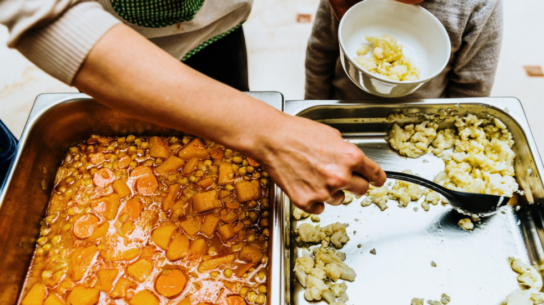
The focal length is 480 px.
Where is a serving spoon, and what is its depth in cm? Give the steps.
Location: (458, 197)
Endpoints: (385, 173), (497, 209)
Apparent size = sqrt((497 - 385)^2 + (209 - 173)^2) = 118 px
Actual size ≈ 17.0 cm
Distance = focal length * actual size / apparent size = 480 * 17.0 / 118 = 69.2 cm
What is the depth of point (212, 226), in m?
0.728
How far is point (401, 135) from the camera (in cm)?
77.5
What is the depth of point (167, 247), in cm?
71.6
